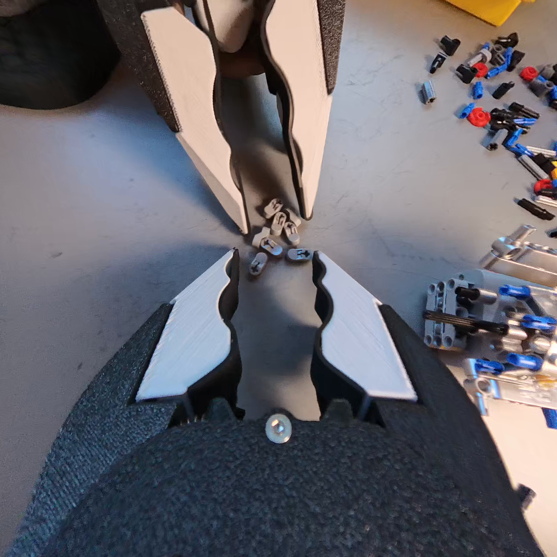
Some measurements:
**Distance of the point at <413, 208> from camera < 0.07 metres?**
no

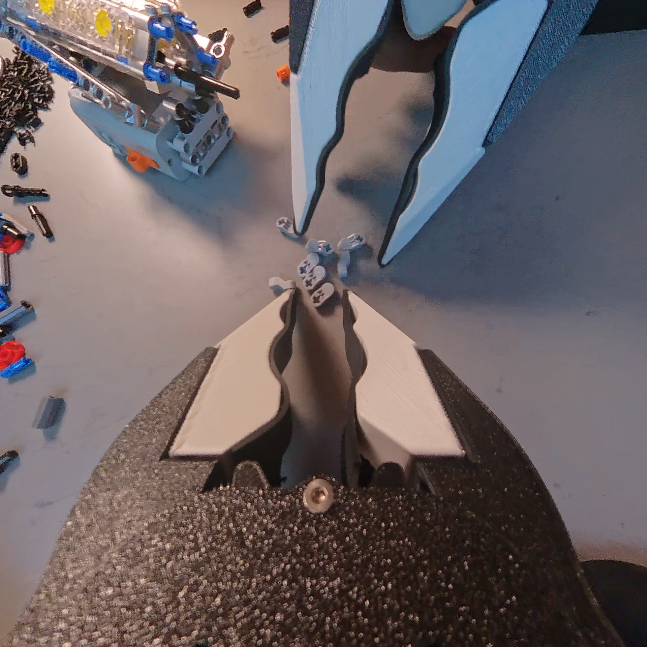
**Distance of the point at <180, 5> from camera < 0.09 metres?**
no

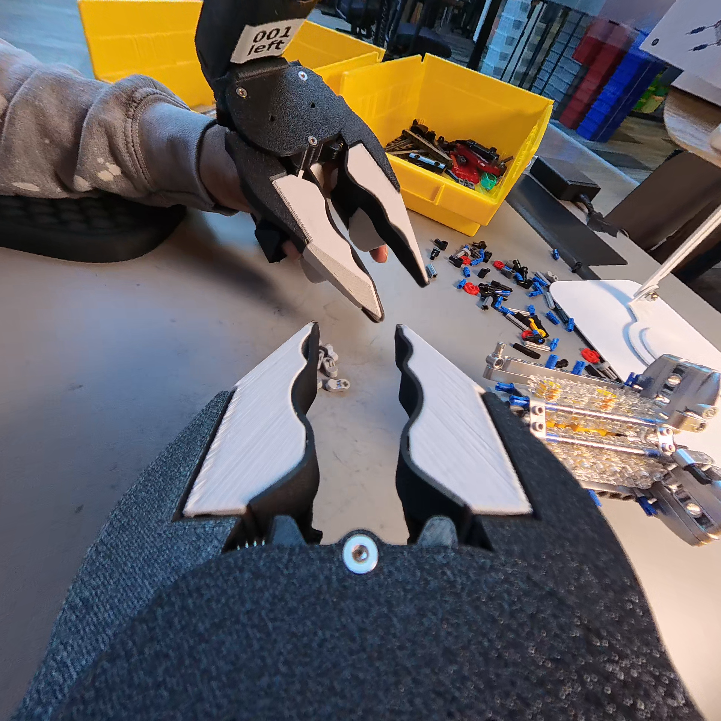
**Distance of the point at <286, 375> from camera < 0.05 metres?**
no

